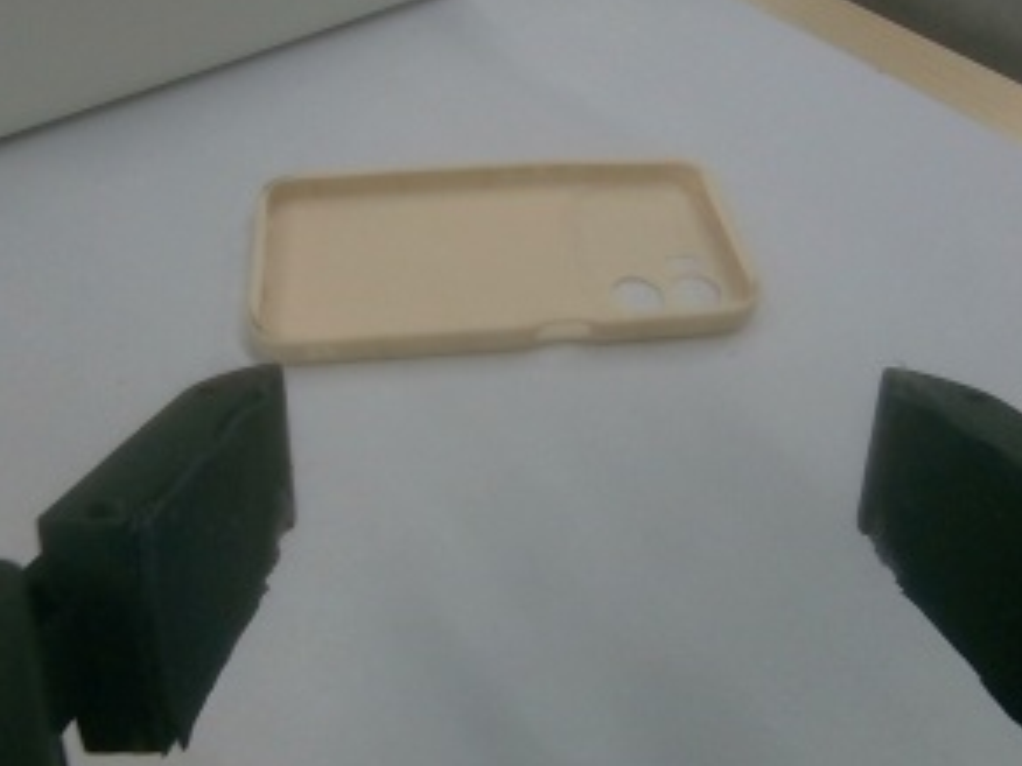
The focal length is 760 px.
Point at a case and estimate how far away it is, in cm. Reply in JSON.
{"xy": [484, 257], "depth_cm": 26.9}
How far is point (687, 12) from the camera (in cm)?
39.0
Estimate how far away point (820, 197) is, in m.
0.303
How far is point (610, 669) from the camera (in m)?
0.186
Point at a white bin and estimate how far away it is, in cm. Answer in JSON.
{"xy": [82, 22], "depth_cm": 28.0}
